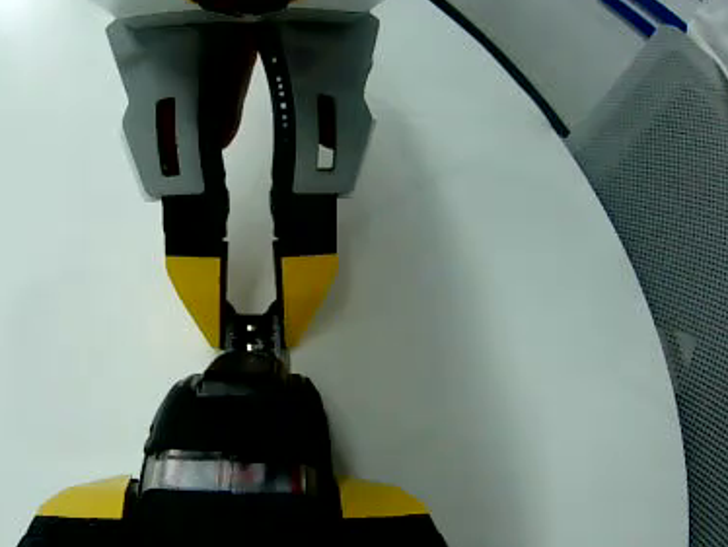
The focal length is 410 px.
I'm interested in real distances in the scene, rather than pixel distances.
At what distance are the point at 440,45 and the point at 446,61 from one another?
3.6cm

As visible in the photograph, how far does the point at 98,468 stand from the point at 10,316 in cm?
9.6

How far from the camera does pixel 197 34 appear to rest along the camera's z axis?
0.11 m

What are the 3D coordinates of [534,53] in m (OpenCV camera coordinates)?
(0.923, -1.057, 1.735)

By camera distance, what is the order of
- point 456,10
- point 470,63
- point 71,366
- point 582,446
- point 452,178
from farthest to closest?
point 456,10 > point 470,63 > point 452,178 > point 582,446 > point 71,366

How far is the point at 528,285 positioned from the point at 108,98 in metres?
0.32

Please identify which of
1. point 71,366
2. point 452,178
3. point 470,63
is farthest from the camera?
point 470,63

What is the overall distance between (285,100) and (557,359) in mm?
181

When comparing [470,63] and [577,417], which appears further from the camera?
[470,63]

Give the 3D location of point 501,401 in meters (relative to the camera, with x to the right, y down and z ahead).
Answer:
(0.068, 0.059, 0.183)

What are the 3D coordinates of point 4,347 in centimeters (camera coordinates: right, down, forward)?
(-17.1, 3.7, 14.2)

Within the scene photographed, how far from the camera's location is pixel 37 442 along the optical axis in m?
0.13

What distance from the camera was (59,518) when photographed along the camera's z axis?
0.201 ft

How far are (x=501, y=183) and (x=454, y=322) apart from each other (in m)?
0.12

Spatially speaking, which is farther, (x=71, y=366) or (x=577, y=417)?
(x=577, y=417)

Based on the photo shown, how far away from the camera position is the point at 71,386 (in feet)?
0.47

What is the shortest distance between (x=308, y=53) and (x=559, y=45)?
1959 mm

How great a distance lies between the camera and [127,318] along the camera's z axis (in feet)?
0.55

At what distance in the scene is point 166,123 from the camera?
11.8 centimetres

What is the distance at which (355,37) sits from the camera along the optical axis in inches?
4.79

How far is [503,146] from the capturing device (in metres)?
0.29

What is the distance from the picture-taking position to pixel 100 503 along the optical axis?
0.07m
